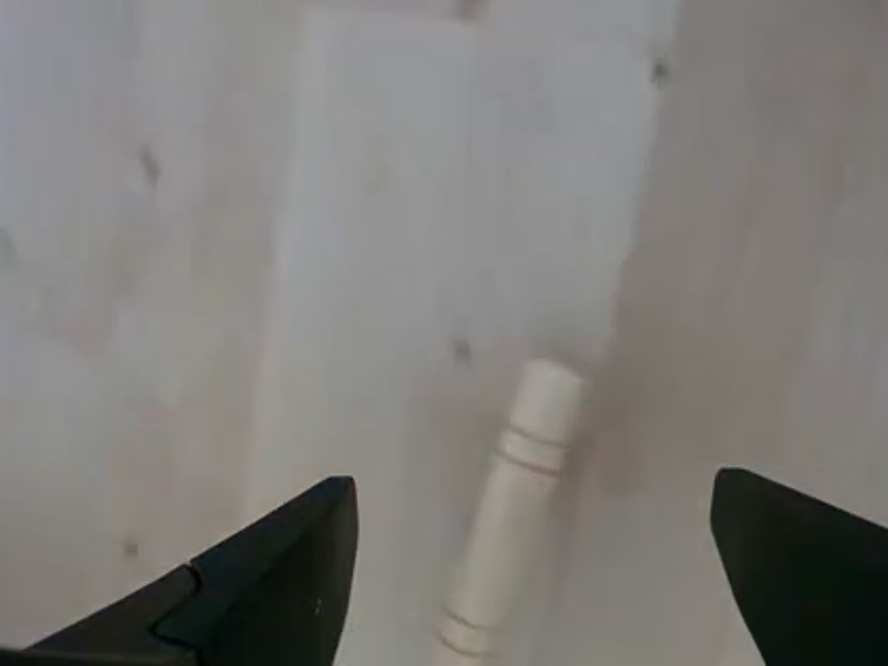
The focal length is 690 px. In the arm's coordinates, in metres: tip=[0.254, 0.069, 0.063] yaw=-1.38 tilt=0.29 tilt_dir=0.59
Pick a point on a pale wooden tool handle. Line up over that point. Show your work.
Pale wooden tool handle: at (542, 415)
Going straight down, the gripper lands at: (537, 429)
Offset right in the picture ≈ 0.002 m
Offset up in the picture ≈ 0.004 m
Picture right, in the arm's axes = (cos(yaw), sin(yaw)) = (cos(-1.38), sin(-1.38)) = (0.190, -0.982)
Picture up, in the arm's axes = (-sin(yaw), cos(yaw)) = (0.982, 0.190)
Move = offset right × picture right + offset up × picture up = 0.002 × (0.190, -0.982) + 0.004 × (0.982, 0.190) = (0.004, -0.001) m
Target = tip + move = (0.254, 0.069) + (0.004, -0.001) = (0.258, 0.068) m
Distance to move = √(0.004² + (-0.001)²) = 0.004 m
Lined up already (within 0.02 m)? 0.004 < 0.02, so yes
